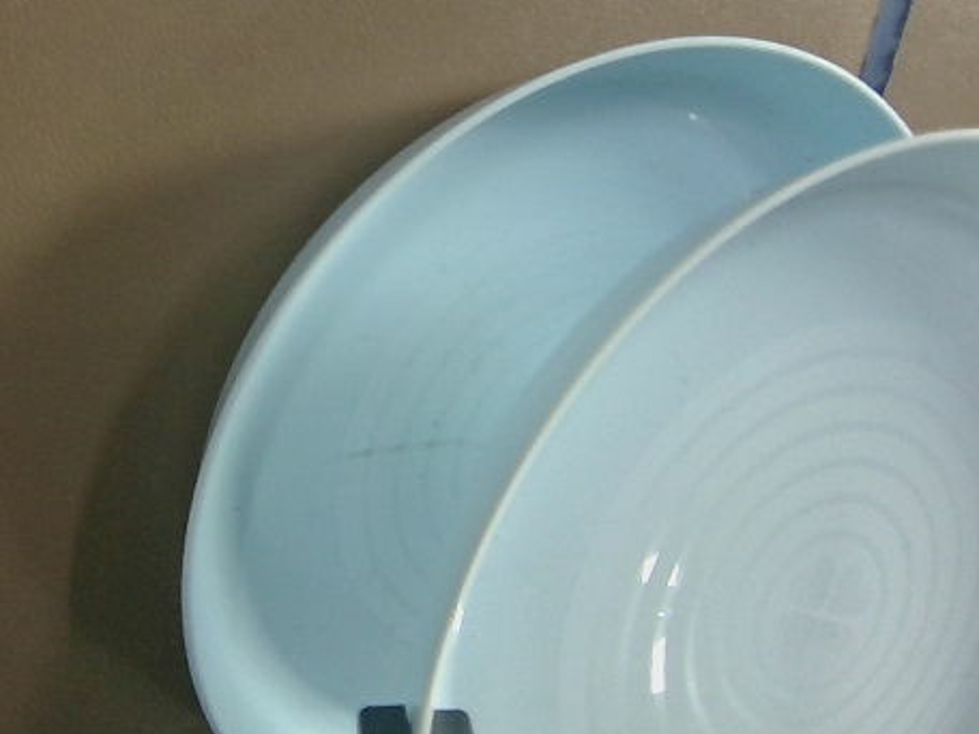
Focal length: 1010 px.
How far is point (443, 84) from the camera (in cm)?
18.2
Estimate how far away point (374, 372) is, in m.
0.192
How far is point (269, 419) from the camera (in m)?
0.186
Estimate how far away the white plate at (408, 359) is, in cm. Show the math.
True size ≈ 15.8 cm
Edge pixels: (194, 671), (733, 42)
Size in pixels = sqrt((733 - 194)^2 + (671 - 42)^2) = 828 px
Distance from the camera = focal length * true size / size in pixels = 1010 * 15.8 / 828 = 19.3 cm
